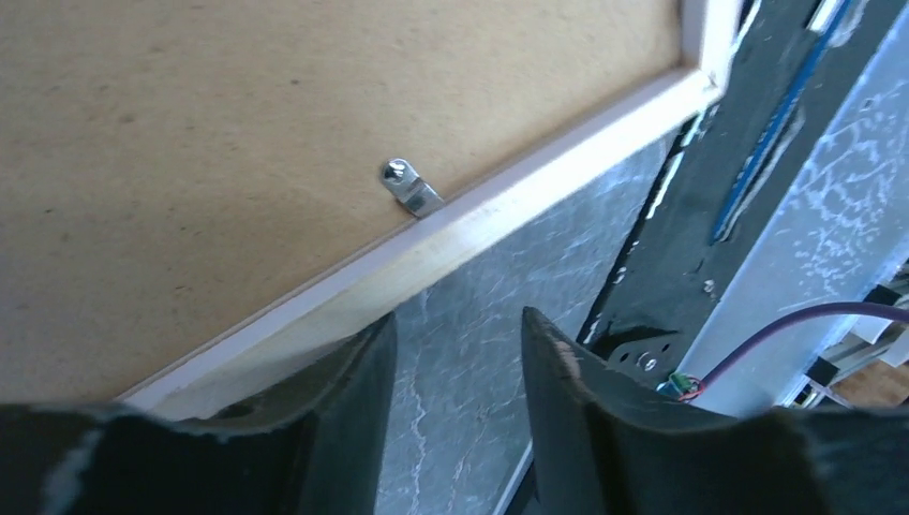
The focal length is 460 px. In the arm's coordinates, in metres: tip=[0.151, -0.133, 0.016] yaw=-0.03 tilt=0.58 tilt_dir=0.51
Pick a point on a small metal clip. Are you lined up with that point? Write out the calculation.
Small metal clip: at (415, 193)
Where the gripper would land: (438, 296)
Gap right in the image ≈ -0.005 m
Gap up in the image ≈ 0.040 m
Image right, in the arm's axes = (cos(yaw), sin(yaw)) = (cos(-0.03), sin(-0.03)) = (1.000, -0.030)
Image up, in the arm's axes = (-sin(yaw), cos(yaw)) = (0.030, 1.000)
Move = gap right × image right + gap up × image up = -0.005 × (1.000, -0.030) + 0.040 × (0.030, 1.000) = (-0.004, 0.040) m
Target = tip + move = (0.151, -0.133) + (-0.004, 0.040) = (0.147, -0.093) m
Distance to move = √((-0.004)² + 0.040²) = 0.040 m
Lined up (within 0.02 m)? 0.040 ≥ 0.02, so no
